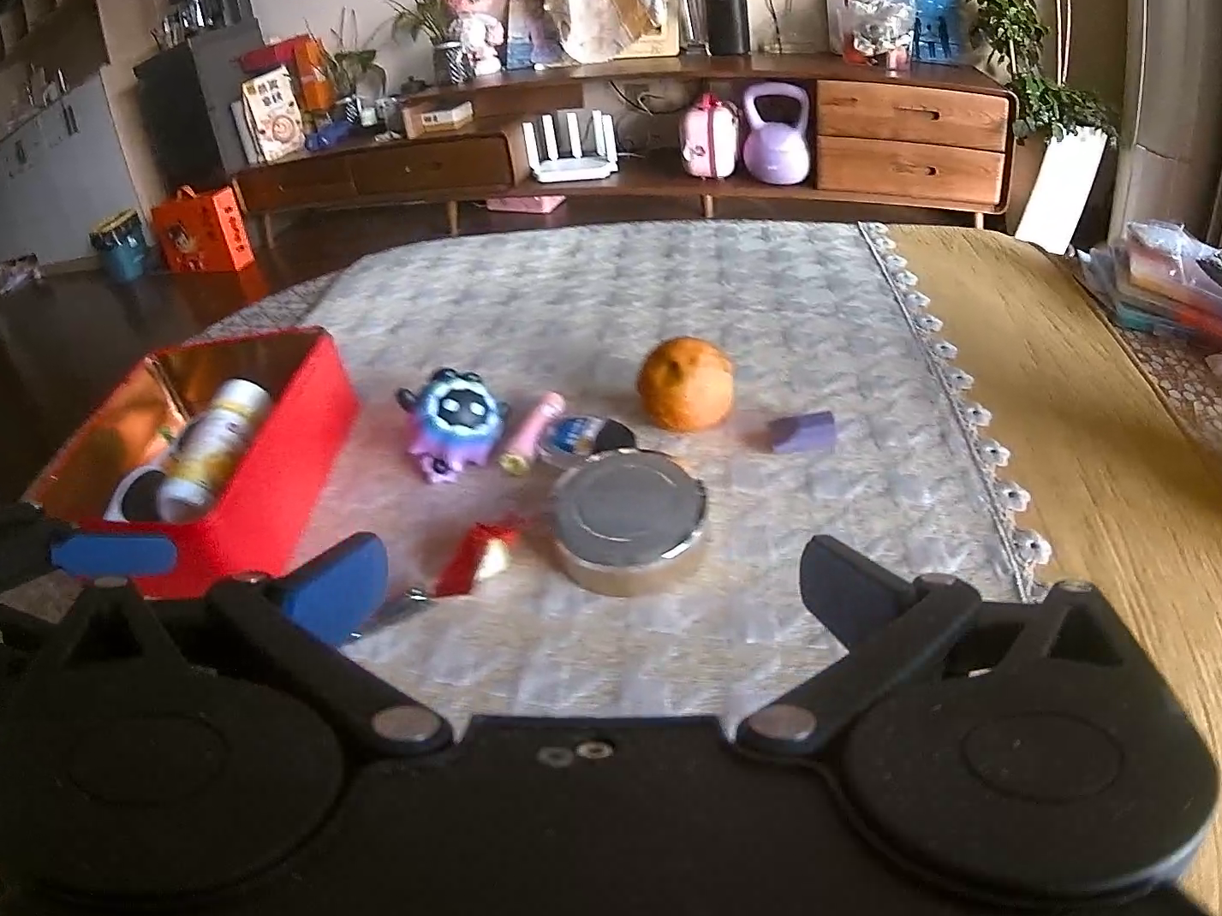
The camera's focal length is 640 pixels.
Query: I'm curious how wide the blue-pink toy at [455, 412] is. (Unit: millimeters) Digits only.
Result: 53
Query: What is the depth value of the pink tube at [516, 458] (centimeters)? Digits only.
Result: 34.4
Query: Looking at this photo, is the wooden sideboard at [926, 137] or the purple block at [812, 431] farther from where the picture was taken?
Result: wooden sideboard
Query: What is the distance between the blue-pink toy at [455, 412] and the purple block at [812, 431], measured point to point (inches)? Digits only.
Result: 7.5
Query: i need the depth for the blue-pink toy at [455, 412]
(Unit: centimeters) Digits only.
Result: 33.4
